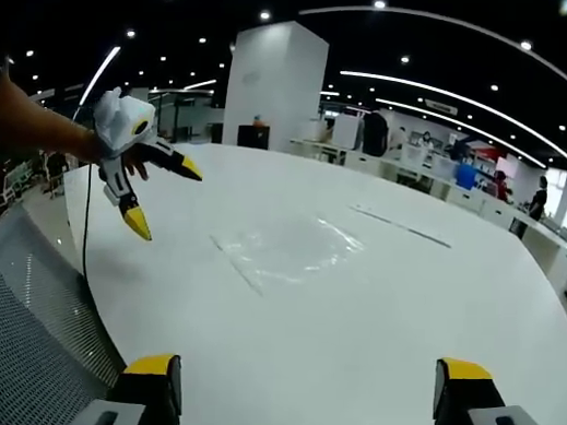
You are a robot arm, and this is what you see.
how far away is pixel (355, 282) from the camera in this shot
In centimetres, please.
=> Roughly 28.4 cm from the viewpoint.
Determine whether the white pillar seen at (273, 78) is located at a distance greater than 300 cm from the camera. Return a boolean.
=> false
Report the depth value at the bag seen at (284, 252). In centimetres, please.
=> About 33.7 cm from the camera.
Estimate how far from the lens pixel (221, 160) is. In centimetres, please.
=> Pixel (221, 160) sits about 88.1 cm away.
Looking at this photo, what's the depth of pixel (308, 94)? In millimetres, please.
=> Depth: 2487 mm.
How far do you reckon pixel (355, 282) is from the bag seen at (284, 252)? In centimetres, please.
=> It comes to 11.2 cm.
